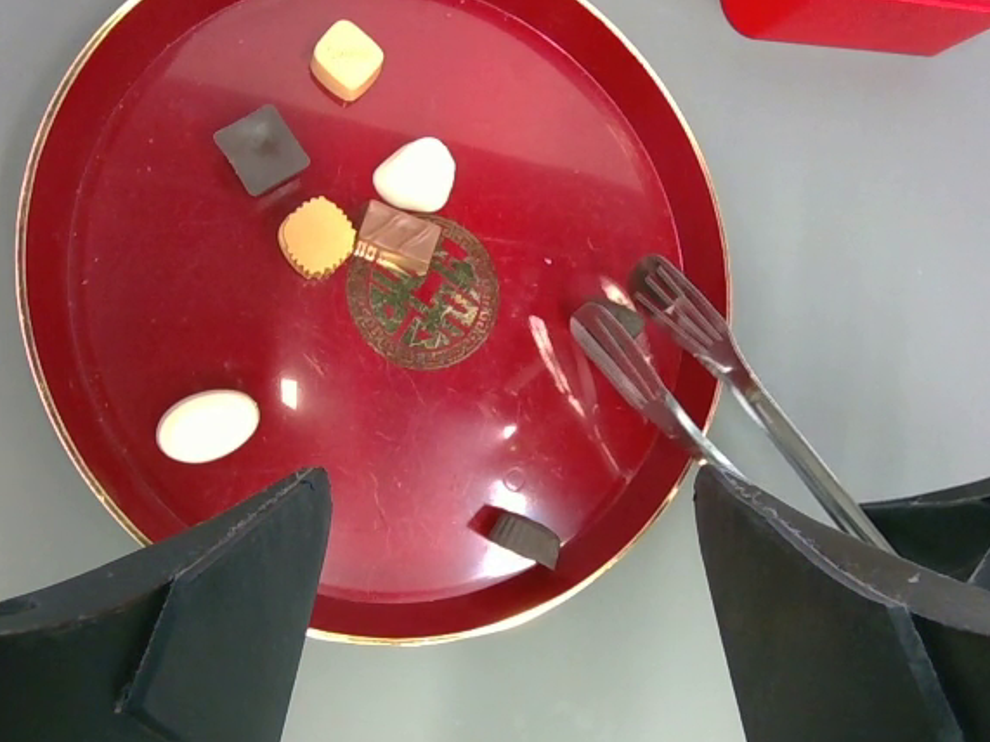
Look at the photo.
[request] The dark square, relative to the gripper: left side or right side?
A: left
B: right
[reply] A
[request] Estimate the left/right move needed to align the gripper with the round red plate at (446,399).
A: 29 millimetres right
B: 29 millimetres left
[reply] B
